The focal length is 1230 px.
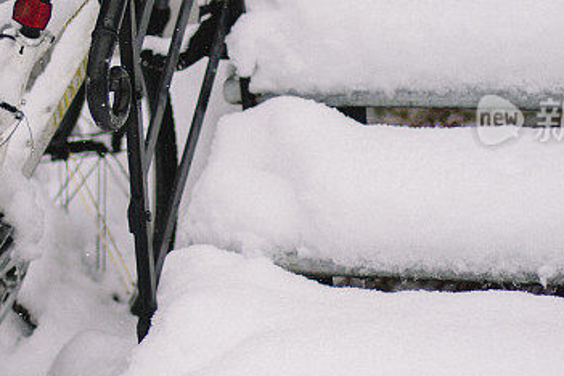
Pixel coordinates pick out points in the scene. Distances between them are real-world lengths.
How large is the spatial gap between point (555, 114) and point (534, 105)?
8 cm

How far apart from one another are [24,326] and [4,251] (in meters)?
0.47

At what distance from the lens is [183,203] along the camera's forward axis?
279 cm

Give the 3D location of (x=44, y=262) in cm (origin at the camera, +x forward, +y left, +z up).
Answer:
(287, 56, -18)

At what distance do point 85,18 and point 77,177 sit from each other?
100 centimetres

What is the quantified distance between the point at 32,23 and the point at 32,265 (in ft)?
2.69

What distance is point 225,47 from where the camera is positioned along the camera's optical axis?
111 inches

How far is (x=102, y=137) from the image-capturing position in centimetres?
352

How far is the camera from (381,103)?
257 cm

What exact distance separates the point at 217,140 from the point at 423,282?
56 centimetres

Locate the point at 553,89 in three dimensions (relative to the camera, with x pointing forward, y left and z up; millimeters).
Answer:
(2509, -543, 199)

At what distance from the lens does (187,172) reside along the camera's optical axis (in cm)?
249

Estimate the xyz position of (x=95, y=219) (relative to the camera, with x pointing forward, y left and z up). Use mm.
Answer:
(3193, 485, -82)

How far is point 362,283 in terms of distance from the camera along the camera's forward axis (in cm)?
278

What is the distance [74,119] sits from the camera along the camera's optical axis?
108 inches

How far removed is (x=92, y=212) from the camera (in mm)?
3221

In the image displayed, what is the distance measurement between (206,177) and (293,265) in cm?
26

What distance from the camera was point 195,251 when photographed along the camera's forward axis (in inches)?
98.1
